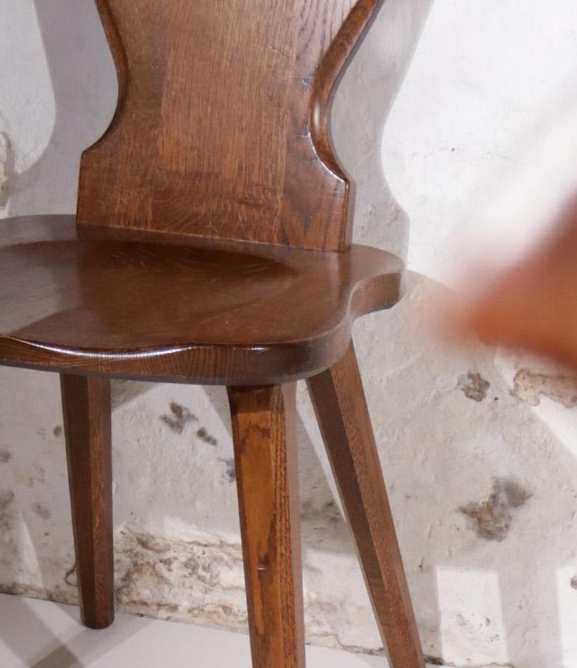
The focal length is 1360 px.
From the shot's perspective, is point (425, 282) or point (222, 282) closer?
point (222, 282)

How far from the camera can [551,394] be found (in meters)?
1.62

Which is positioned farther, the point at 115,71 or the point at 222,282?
the point at 115,71

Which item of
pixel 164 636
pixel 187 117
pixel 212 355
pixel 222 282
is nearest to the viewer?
pixel 212 355

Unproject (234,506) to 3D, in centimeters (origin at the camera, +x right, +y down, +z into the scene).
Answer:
(-7, 23, 179)

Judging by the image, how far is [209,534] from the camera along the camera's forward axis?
5.97 feet

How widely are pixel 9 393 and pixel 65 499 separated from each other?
166 mm

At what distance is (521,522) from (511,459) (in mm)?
83

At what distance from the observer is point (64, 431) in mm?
1845

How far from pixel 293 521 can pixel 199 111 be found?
54 cm

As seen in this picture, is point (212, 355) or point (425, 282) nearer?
point (212, 355)

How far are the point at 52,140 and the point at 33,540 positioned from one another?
1.85 feet

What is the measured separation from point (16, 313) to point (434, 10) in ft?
2.13

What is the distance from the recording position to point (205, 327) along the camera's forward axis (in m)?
1.13

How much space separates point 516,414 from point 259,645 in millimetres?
564

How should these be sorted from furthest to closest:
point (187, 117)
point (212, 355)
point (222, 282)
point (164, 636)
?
point (164, 636)
point (187, 117)
point (222, 282)
point (212, 355)

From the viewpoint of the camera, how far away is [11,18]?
1.74 metres

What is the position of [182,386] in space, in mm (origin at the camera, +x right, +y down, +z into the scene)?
(-137, 69, 1788)

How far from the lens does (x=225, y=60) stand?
1518 millimetres

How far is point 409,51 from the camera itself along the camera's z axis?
5.17ft

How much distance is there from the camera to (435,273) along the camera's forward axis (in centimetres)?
164

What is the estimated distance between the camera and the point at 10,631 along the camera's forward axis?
183cm

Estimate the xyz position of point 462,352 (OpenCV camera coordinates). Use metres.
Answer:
(0.21, 0.02, 1.63)
